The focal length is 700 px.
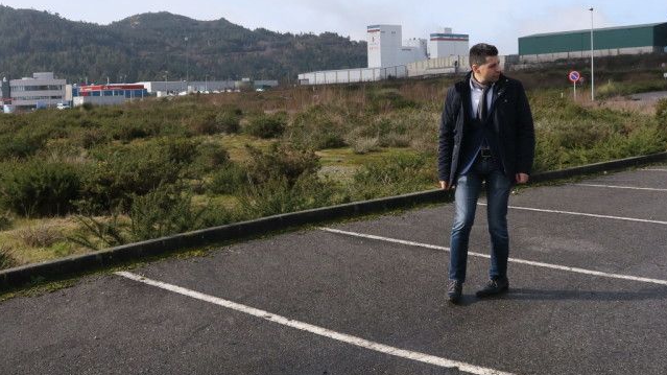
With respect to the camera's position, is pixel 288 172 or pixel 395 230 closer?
pixel 395 230

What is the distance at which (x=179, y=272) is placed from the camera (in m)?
6.41

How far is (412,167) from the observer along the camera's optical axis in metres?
12.6

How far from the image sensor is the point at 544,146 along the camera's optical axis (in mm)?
14061

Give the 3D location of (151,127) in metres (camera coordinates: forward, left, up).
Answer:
(23.73, 6.31, 2.06)

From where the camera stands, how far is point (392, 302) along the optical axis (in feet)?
18.5

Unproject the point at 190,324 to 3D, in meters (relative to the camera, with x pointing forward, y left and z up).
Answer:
(5.03, 1.04, -0.99)

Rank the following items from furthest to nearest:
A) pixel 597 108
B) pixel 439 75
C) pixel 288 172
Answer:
1. pixel 439 75
2. pixel 597 108
3. pixel 288 172

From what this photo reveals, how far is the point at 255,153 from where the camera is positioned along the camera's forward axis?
12.0 metres

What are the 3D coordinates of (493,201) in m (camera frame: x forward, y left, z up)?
(5.71, -1.21, -0.10)

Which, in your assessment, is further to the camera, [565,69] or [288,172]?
[565,69]

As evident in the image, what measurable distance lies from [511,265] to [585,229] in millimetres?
2122

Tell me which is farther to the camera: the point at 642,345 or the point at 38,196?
the point at 38,196

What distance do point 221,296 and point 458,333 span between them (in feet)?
6.23

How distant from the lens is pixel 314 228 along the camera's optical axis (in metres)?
8.41

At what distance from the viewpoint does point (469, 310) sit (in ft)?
18.0

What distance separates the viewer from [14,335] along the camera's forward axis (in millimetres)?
4705

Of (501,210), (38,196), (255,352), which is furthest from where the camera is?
(38,196)

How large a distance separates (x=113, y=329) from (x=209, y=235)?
2.72m

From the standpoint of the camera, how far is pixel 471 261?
6960 millimetres

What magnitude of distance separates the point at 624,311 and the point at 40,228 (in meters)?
5.94

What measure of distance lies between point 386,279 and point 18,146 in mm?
12856

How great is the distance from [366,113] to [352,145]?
865 centimetres
